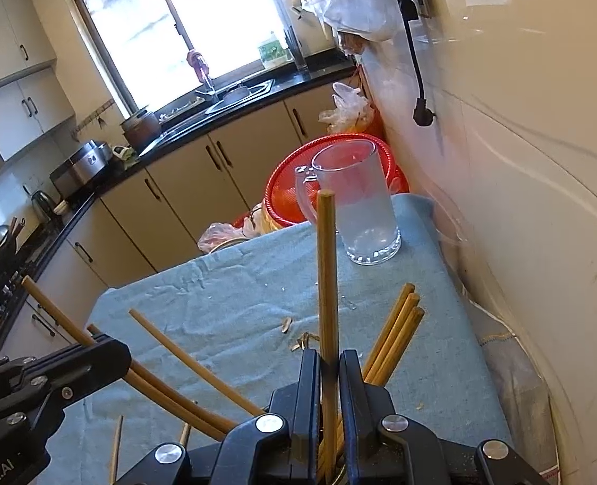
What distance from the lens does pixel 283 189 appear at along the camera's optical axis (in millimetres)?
886

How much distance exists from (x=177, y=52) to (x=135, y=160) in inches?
29.99

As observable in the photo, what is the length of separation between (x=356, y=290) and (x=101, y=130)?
2.137 m

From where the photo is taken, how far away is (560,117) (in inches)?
7.66

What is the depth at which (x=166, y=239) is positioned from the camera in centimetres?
171.6

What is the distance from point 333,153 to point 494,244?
11.33 inches

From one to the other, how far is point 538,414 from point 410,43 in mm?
595

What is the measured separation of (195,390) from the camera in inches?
14.78

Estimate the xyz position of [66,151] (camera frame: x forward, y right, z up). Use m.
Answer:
(1.834, -1.664, 0.693)

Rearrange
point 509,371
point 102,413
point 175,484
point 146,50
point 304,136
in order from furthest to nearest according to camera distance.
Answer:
point 146,50
point 304,136
point 102,413
point 509,371
point 175,484

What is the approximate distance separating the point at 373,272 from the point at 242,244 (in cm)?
26.2

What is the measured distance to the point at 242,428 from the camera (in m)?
0.073

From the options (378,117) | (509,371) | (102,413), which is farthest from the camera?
(378,117)

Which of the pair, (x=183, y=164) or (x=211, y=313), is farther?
(x=183, y=164)

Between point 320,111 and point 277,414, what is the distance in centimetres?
139.2

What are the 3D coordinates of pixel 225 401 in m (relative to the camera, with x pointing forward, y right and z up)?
(0.348, -0.089, -0.186)

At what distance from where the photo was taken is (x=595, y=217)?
0.604 feet

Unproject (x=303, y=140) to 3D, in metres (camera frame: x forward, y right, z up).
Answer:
(1.410, 0.018, 0.456)

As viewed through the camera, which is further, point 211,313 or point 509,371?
point 211,313

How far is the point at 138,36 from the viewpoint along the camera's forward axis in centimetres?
157.1

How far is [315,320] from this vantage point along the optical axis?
393 millimetres

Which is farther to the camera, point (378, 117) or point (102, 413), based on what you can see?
point (378, 117)

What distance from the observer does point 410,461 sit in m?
0.059
